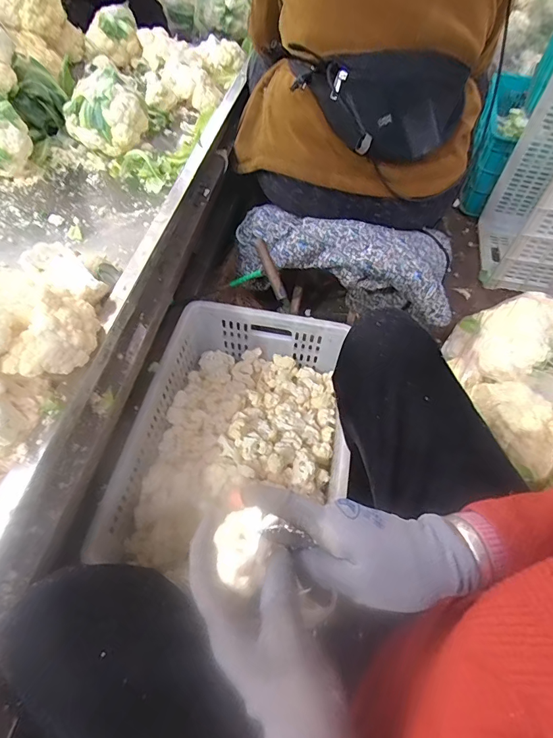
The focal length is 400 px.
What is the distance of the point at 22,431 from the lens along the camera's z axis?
45.6 centimetres

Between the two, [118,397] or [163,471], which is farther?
[163,471]

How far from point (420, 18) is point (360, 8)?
0.333 feet

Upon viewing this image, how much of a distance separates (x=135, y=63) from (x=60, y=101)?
0.430m

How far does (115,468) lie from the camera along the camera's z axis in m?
0.637

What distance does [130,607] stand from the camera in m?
0.362

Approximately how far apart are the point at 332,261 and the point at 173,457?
1.534 feet

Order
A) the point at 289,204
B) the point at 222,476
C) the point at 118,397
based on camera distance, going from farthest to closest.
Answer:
the point at 289,204 → the point at 222,476 → the point at 118,397

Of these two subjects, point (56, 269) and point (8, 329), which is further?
point (56, 269)

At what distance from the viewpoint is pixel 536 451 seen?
1.907ft

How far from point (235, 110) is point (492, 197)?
2.909ft

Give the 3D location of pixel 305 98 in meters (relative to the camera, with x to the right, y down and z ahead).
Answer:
(0.050, -0.461, 0.686)

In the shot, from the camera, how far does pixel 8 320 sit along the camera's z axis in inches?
17.35

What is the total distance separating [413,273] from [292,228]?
0.823 ft

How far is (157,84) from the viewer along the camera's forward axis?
102.5 cm

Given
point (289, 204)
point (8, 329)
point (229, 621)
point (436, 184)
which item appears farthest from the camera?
point (289, 204)

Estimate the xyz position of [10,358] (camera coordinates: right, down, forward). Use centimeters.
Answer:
(-29.2, -1.1, 44.1)

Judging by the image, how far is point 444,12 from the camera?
593 mm

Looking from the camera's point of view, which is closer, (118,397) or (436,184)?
(118,397)

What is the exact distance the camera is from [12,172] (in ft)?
2.812

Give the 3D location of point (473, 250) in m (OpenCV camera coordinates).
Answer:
(0.651, -0.391, 1.333)

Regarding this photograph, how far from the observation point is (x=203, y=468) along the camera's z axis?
2.282 feet

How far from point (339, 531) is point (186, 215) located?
0.690 meters
